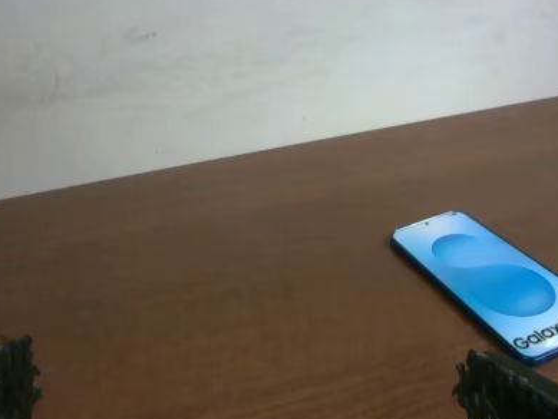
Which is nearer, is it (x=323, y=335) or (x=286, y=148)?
(x=323, y=335)

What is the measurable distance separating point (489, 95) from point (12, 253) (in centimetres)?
63.0

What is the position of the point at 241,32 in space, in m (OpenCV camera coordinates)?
(-0.045, -0.212, 0.554)

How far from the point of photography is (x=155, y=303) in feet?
1.252

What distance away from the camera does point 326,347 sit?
1.055ft

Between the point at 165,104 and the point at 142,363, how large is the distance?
13.86 inches

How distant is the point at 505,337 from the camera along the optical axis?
0.304 metres

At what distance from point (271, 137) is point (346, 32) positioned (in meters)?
0.160

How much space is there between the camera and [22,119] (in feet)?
1.824

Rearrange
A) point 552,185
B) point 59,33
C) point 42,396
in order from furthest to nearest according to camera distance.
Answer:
1. point 59,33
2. point 552,185
3. point 42,396

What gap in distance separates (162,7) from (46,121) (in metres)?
0.200

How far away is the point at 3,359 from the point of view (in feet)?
0.288

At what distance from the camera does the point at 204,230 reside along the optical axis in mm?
471

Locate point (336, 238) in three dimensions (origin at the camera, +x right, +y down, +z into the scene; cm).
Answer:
(5.2, 2.7, 43.2)

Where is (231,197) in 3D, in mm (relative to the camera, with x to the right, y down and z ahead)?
(-54, -14, 525)

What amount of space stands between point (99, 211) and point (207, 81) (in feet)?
0.674

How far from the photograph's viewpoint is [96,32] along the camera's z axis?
525 millimetres

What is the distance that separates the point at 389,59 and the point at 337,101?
0.271 feet

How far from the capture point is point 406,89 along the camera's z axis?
2.050ft

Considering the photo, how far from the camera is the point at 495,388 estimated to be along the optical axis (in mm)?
86

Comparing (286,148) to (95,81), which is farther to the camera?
(286,148)

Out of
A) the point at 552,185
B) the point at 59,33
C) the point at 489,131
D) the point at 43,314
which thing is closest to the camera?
the point at 43,314

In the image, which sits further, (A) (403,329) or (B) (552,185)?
(B) (552,185)
